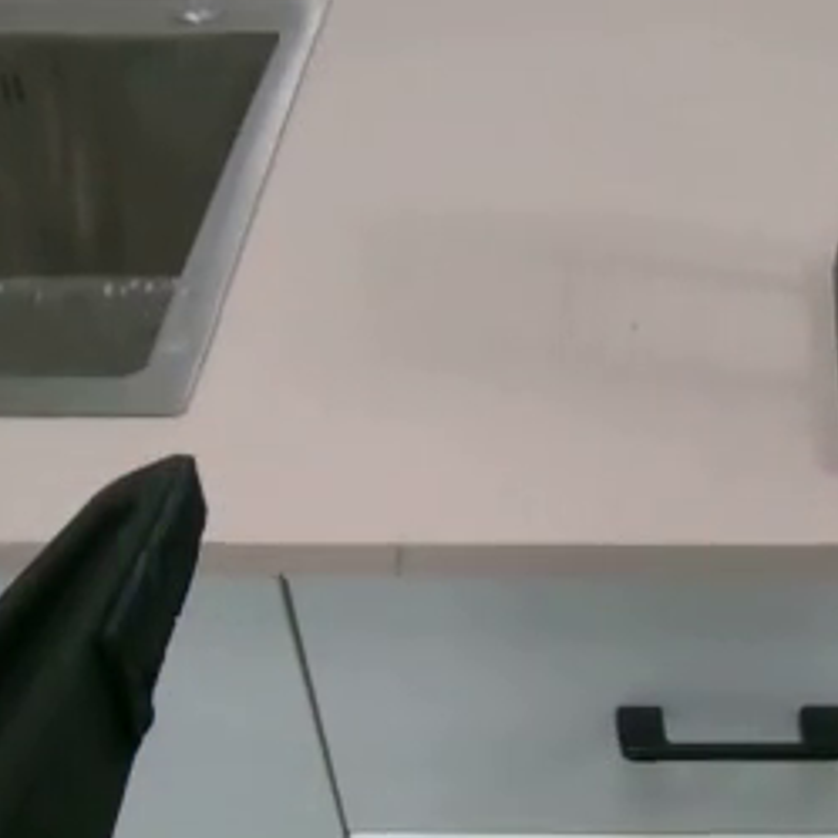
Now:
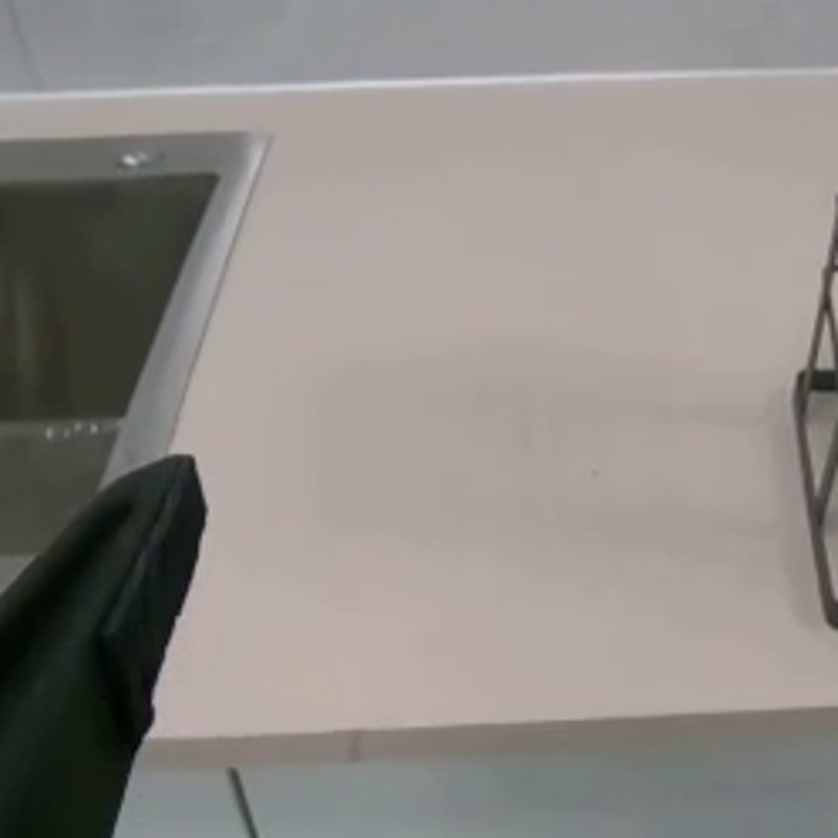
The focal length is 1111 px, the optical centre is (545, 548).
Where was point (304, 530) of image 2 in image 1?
[356, 365]
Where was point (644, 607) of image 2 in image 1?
[676, 447]
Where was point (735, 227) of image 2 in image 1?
[786, 102]
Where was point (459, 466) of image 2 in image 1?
[505, 314]
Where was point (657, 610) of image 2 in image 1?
[688, 451]
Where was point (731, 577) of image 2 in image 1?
[761, 424]
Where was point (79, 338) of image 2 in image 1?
[136, 195]
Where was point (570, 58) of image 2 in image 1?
out of view
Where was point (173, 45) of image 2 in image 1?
out of view
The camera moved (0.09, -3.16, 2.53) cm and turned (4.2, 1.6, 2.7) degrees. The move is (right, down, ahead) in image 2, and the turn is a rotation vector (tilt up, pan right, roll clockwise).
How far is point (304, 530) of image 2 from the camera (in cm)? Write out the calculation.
In image 1: (356, 365)
Lens distortion: small
Corrected for the turn = (356, 365) rotated by (-4.2, -1.6, -2.7) degrees = (319, 457)
Disparity in y = 457 - 530 = -73 px
Pixels from centre = 457 - 548 = -91 px
Depth = (focal length * move down - pixels from centre * move ahead) / disparity = (1111 * (-3.16) - (-91) * 2.53) / (-73) = (-3510.76 - (-230.23)) / (-73) = -3280.53 / (-73) = 44.9 cm
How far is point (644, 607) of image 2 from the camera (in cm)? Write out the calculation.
In image 1: (676, 447)
Lens distortion: small
Corrected for the turn = (676, 447) rotated by (-4.2, -1.6, -2.7) degrees = (641, 524)
Disparity in y = 524 - 607 = -83 px
Pixels from centre = 524 - 548 = -24 px
Depth = (focal length * move down - pixels from centre * move ahead) / disparity = (1111 * (-3.16) - (-24) * 2.53) / (-83) = (-3510.76 - (-60.72)) / (-83) = -3450.04 / (-83) = 41.6 cm
